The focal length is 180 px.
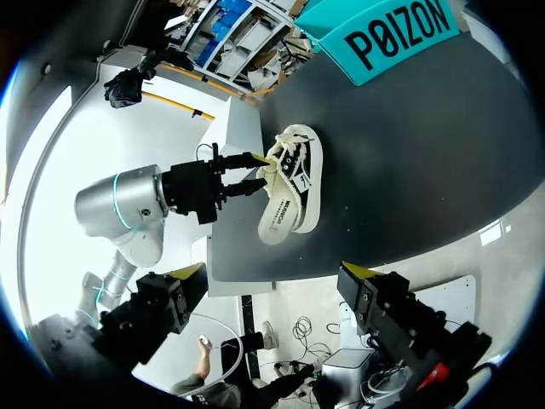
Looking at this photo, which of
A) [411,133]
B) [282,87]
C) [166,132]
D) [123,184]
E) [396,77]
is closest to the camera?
[123,184]

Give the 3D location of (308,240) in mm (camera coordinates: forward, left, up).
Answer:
(365, -71, -77)

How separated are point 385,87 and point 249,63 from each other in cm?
265.7

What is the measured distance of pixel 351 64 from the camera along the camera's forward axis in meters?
0.27

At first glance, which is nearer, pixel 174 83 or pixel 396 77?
pixel 396 77

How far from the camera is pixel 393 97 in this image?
256 mm

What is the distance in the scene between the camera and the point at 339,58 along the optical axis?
10.34 inches

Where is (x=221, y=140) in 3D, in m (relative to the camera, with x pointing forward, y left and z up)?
(0.513, 0.163, 0.194)

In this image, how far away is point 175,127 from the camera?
158.9cm

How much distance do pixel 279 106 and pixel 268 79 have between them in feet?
6.58

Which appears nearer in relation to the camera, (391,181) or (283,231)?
(391,181)

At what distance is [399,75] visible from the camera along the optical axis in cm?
24.0

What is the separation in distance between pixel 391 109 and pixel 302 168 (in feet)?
0.73

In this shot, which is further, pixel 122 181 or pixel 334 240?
pixel 334 240

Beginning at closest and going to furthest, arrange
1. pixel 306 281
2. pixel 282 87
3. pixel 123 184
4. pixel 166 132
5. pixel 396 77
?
pixel 123 184, pixel 396 77, pixel 282 87, pixel 306 281, pixel 166 132

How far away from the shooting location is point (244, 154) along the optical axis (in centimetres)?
31.2

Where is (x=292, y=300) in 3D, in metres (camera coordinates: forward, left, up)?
(1.244, -0.137, -0.748)

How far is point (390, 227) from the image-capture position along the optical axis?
241mm

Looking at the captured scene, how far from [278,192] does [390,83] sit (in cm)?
34.7

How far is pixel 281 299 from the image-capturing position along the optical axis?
1327 mm

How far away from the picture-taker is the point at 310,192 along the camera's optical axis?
340 millimetres

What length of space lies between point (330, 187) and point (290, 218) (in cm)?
10.2

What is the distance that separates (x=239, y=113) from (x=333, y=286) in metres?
1.08
